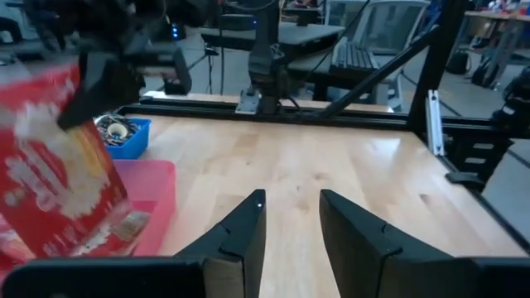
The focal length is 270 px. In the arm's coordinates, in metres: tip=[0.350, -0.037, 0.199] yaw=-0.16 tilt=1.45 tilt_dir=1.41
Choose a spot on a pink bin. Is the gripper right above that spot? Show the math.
Pink bin: at (147, 176)
Spot straight below the gripper: below the image
Gap right in the image ≈ -0.168 m
Gap up in the image ≈ 0.224 m
Image right, in the arm's axes = (cos(yaw), sin(yaw)) = (cos(-0.16), sin(-0.16)) = (0.987, -0.159)
Image up, in the arm's axes = (-sin(yaw), cos(yaw)) = (0.159, 0.987)
Move = gap right * image right + gap up * image up = -0.168 * (0.987, -0.159) + 0.224 * (0.159, 0.987) = (-0.130, 0.248) m
Goal = tip + move = (0.350, -0.037) + (-0.130, 0.248) = (0.220, 0.211) m
Length of the move = sqrt((-0.130)^2 + 0.248^2) = 0.280 m
Lined up (within 0.02 m)? 0.280 >= 0.02, so no
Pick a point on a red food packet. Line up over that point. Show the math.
Red food packet: at (63, 195)
Spot straight below the gripper: below the image
Gap right in the image ≈ -0.198 m
Gap up in the image ≈ 0.115 m
Image right, in the arm's axes = (cos(yaw), sin(yaw)) = (cos(-0.16), sin(-0.16)) = (0.987, -0.159)
Image up, in the arm's axes = (-sin(yaw), cos(yaw)) = (0.159, 0.987)
Move = gap right * image right + gap up * image up = -0.198 * (0.987, -0.159) + 0.115 * (0.159, 0.987) = (-0.177, 0.145) m
Goal = tip + move = (0.350, -0.037) + (-0.177, 0.145) = (0.173, 0.108) m
Length of the move = sqrt((-0.177)^2 + 0.145^2) = 0.229 m
Already lined up (within 0.02 m)? 0.229 >= 0.02, so no
